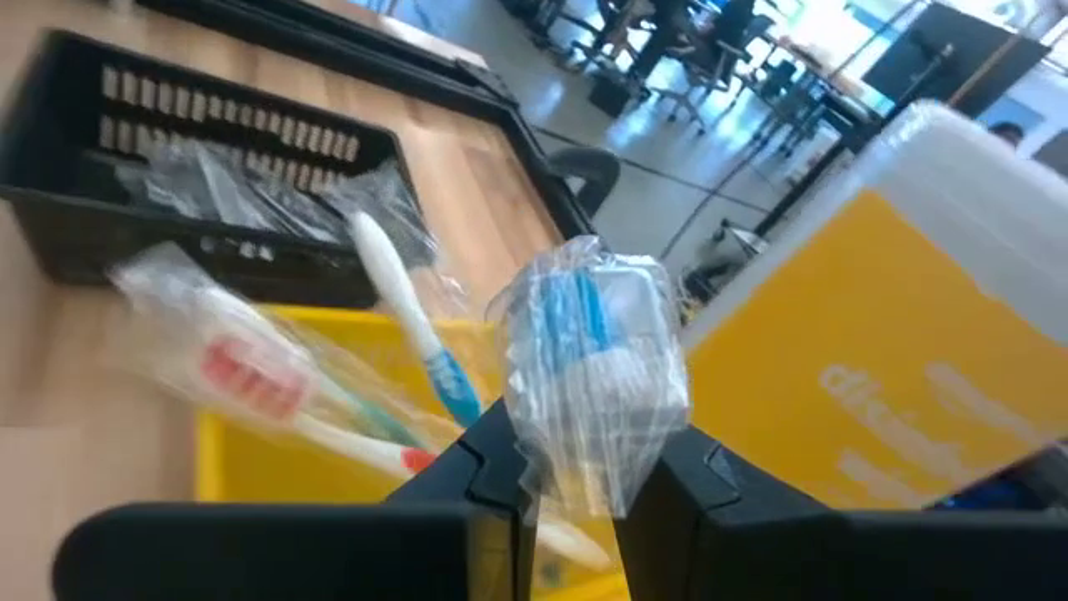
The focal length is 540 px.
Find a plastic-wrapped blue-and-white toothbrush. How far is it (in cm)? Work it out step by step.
Position in the image: (583, 349)
Edge pixels: (508, 375), (687, 378)
Apparent size = sqrt((687 - 508)**2 + (378 - 375)**2) = 179 px
Physical size ~ 2.4 cm
Distance from the camera = focal length * physical size / apparent size = 540 * 2.4 / 179 = 7.2 cm
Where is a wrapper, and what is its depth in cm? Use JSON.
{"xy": [574, 424], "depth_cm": 7.0}
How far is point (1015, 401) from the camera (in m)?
0.147
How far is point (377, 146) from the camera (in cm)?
30.9
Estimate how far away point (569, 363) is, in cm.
7.2
